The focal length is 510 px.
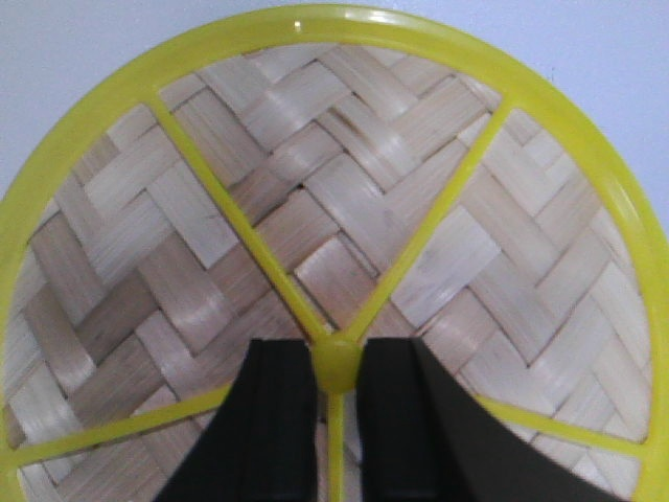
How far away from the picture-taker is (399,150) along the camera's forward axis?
0.472 feet

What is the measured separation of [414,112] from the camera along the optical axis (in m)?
0.15

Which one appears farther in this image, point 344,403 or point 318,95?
point 318,95

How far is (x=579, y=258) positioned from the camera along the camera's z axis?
0.14 meters

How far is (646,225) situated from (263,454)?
5.23 inches

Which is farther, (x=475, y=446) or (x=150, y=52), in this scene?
(x=150, y=52)

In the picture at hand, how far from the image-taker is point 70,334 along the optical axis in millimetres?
134

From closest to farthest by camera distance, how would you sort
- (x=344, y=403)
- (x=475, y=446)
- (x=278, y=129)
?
(x=475, y=446)
(x=344, y=403)
(x=278, y=129)

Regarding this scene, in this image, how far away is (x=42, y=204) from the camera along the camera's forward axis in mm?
145

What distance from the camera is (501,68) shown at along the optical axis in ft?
0.51

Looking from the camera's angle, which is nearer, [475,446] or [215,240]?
[475,446]

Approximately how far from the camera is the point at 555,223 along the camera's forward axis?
0.481ft

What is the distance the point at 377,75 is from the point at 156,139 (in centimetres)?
6.6

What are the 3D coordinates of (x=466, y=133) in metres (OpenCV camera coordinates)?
(0.039, -0.030, 0.149)

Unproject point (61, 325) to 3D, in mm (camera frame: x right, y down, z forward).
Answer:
(-70, 23, 135)

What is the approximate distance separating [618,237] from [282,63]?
4.34 inches

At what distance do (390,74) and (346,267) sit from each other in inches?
2.38

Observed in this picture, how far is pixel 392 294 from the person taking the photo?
131mm

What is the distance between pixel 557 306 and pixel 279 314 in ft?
0.25

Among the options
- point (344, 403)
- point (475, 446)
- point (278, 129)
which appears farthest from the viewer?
point (278, 129)

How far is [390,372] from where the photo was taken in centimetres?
10.2

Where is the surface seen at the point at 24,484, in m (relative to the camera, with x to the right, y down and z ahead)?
(-0.075, 0.060, 0.127)

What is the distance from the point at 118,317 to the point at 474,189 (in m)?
0.10
